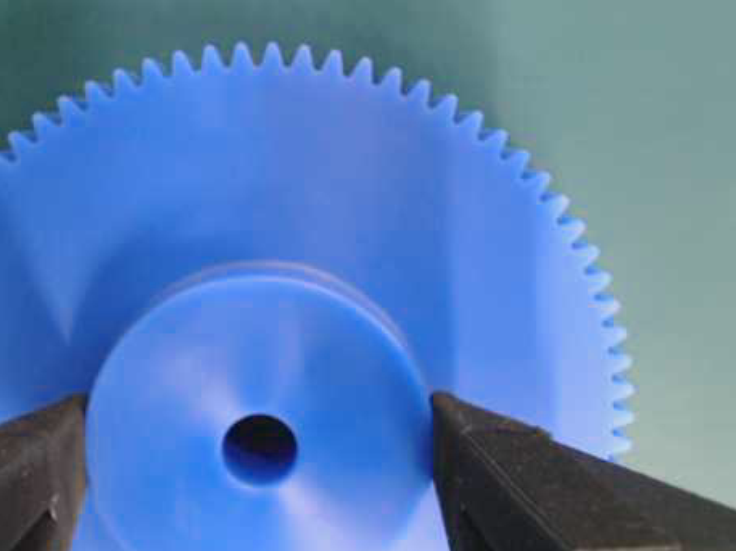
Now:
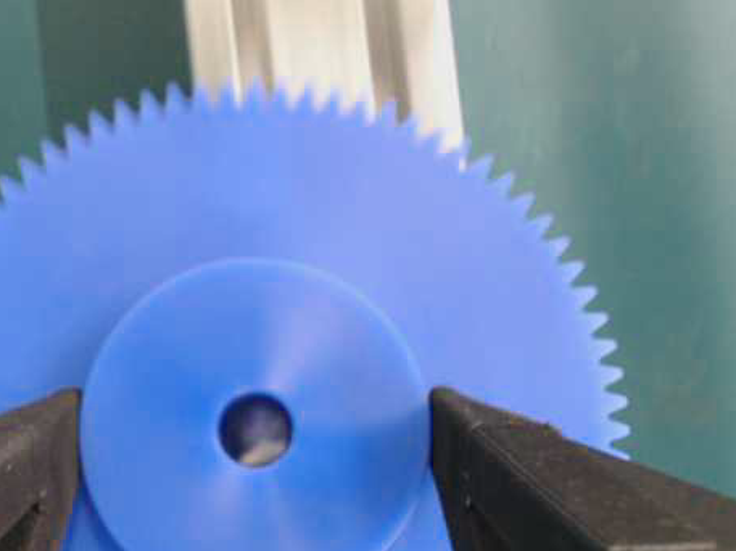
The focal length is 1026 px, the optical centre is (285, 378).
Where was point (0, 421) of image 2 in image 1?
moved
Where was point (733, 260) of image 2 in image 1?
out of view
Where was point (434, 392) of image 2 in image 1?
moved
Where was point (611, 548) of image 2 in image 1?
on the gripper
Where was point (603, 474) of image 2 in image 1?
on the gripper
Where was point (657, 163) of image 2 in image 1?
out of view
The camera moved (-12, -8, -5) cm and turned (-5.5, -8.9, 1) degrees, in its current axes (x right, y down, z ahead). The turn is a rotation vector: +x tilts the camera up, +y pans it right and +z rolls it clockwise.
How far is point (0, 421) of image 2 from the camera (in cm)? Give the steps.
Same point in image 1: it moved, so can't triangulate
Depth ~ 14.8 cm
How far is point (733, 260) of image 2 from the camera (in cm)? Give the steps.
Same point in image 1: out of view, so can't triangulate
Depth ~ 20.8 cm
